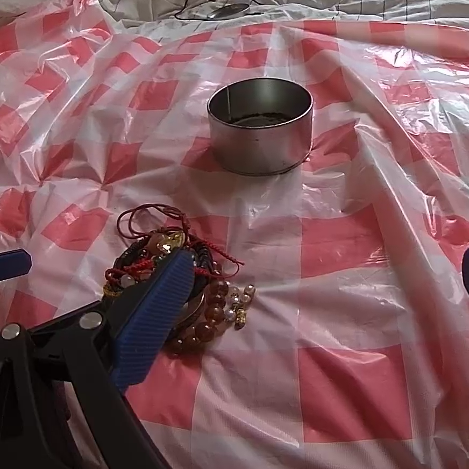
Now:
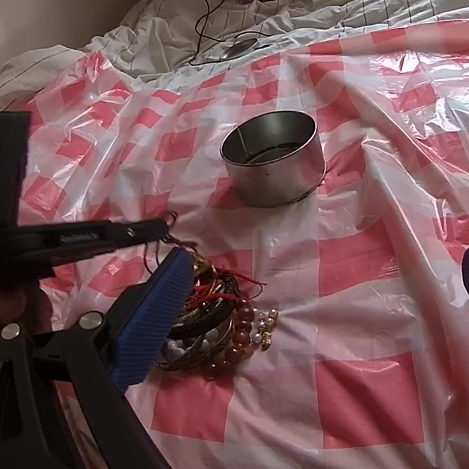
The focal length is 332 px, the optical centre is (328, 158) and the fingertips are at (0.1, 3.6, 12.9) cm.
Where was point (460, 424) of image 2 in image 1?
[448, 421]
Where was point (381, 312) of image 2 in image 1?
[369, 301]
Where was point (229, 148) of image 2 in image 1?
[216, 106]
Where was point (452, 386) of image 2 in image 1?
[441, 382]
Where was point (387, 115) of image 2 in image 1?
[383, 104]
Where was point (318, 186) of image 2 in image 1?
[302, 162]
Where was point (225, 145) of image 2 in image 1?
[212, 102]
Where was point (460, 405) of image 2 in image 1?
[448, 402]
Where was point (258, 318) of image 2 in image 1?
[232, 293]
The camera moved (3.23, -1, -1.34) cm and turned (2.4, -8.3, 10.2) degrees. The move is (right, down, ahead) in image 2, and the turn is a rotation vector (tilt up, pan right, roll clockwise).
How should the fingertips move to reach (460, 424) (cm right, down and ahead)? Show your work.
In image 1: (448, 421)
Lens distortion: too large to triangulate
Estimated depth ≈ 11.1 cm
Right of the camera ≈ 6.4 cm
Down from the camera ≈ 12.8 cm
From the fingertips = (right, down, depth) − fingertips = (6.4, 12.8, 11.1) − (0.1, 3.6, 12.9) = (6.3, 9.2, -1.8) cm
Is that point where the fingertips would close? no
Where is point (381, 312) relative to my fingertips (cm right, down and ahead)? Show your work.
In image 1: (369, 301)
Lens distortion: large, but it has little effect on this depth
With the camera's turn undone = (369, 301) rotated by (-2.4, 8.3, -10.2) degrees = (448, 309)
Shift in x = 448 − 381 = 67 px
Pixels from centre = 448 − 328 = 120 px
Depth = (focal length × move right − pixels from centre × move ahead) / shift = (332 × 3.23 − 120 × (-1.34)) / 67 = (1072.36 − (-160.8)) / 67 = 1233.16 / 67 = 18.4 cm
Right of the camera ≈ 3.2 cm
Down from the camera ≈ 9.3 cm
From the fingertips = (right, down, depth) − fingertips = (3.2, 9.3, 18.4) − (0.1, 3.6, 12.9) = (3.1, 5.7, 5.5) cm
Is that point where the fingertips would close? no
